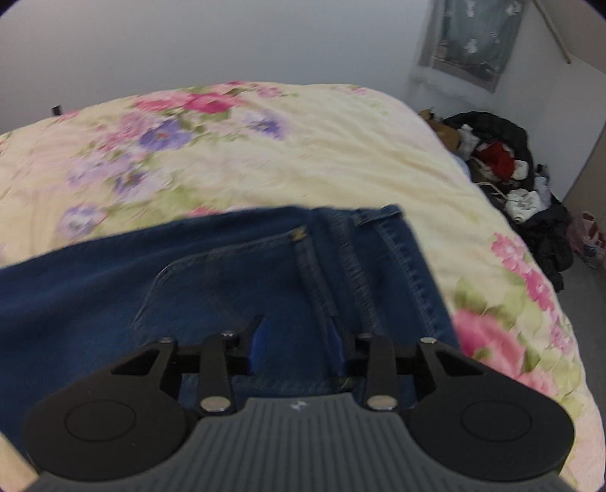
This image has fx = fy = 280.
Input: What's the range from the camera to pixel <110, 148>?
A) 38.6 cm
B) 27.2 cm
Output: A
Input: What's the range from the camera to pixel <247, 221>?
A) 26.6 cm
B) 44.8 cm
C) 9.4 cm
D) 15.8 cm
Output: A
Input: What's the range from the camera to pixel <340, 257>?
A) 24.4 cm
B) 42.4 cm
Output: A
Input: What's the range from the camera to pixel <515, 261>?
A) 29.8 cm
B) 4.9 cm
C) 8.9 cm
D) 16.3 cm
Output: A
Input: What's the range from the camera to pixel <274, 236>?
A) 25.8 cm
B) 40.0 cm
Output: A
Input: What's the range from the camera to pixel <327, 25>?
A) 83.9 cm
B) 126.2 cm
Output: B
